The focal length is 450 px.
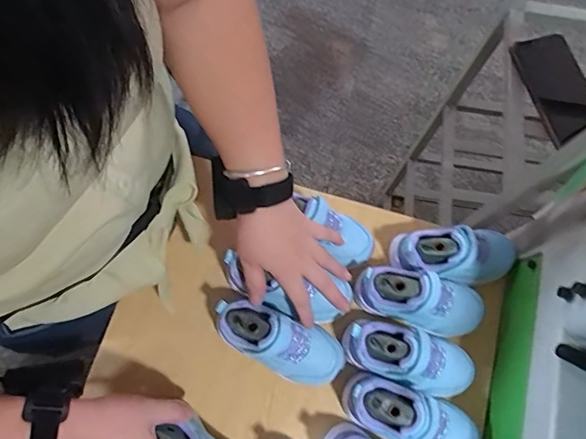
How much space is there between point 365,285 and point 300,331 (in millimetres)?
93

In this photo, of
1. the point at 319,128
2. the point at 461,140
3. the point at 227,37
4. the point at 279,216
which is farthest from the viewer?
the point at 319,128

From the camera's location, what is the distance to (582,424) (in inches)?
16.89

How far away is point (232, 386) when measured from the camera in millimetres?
558

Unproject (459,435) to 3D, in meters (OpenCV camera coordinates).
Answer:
(0.187, 0.244, 0.510)

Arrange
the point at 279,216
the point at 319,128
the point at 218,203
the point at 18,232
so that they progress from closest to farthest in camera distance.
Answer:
the point at 18,232, the point at 279,216, the point at 218,203, the point at 319,128

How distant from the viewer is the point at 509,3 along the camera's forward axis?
165.6 centimetres

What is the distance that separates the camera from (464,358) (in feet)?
1.75

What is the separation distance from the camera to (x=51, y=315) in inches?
16.70

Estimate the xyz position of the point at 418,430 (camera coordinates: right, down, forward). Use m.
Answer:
(0.130, 0.220, 0.472)

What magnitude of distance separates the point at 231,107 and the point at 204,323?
288 mm

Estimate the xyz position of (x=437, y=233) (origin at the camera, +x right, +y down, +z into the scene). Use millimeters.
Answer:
(174, 17, 547)

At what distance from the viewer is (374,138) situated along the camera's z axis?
152.3 cm

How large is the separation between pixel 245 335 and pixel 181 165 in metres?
0.20

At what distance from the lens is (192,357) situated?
56.9cm

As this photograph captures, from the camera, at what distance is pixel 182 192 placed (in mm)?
477

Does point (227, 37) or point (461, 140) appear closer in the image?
point (227, 37)

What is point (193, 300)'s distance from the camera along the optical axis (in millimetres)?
576

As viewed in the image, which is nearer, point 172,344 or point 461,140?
point 172,344

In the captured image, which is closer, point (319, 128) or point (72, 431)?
point (72, 431)

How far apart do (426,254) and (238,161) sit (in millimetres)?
255

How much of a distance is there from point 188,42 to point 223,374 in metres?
0.39

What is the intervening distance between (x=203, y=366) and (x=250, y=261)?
0.18 metres
